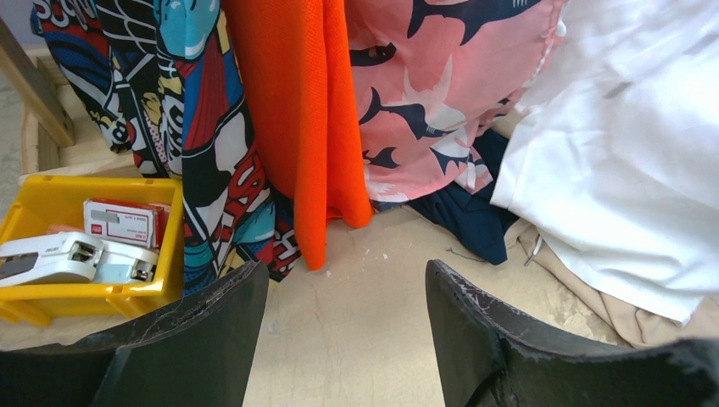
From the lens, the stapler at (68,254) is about 28.8 cm away.
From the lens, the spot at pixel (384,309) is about 39.8 cm away.
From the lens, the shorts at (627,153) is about 39.9 cm away.
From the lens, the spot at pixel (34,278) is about 28.6 cm away.
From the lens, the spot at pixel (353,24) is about 38.2 cm away.
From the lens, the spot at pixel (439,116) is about 33.3 cm away.
